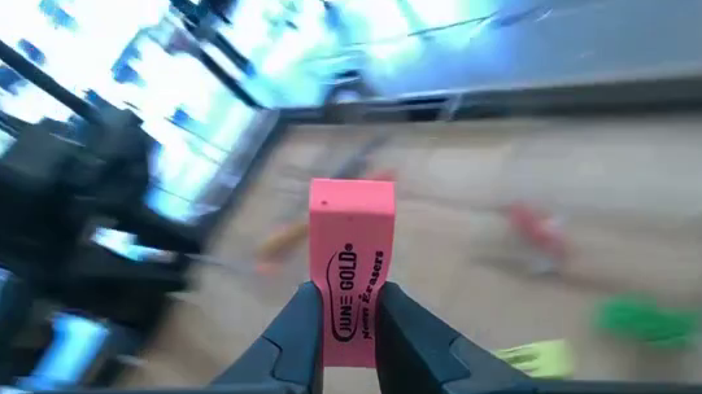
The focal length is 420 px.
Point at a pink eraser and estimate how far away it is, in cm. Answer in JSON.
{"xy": [357, 254], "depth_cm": 9.2}
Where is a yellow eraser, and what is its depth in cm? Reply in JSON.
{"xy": [541, 358], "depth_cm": 24.7}
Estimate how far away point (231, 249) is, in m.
0.584
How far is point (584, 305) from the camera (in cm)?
25.5
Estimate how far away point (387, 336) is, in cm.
8.6
